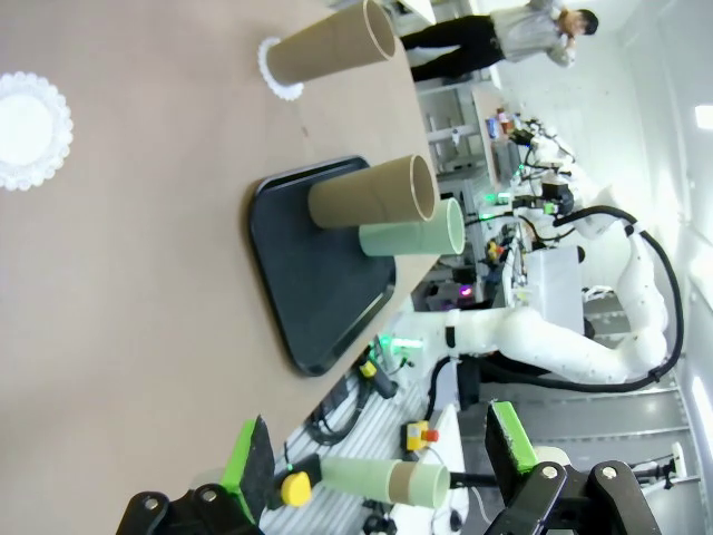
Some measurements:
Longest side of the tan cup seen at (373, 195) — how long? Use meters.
around 0.172 meters

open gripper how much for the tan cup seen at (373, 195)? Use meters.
around 0.070 meters

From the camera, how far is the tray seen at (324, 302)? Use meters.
around 0.572 meters

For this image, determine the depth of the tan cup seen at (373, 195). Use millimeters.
around 492 millimeters

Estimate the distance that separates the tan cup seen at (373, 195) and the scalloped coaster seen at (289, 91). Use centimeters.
around 20.2 centimeters

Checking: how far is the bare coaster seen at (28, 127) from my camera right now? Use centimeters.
around 22.8 centimeters

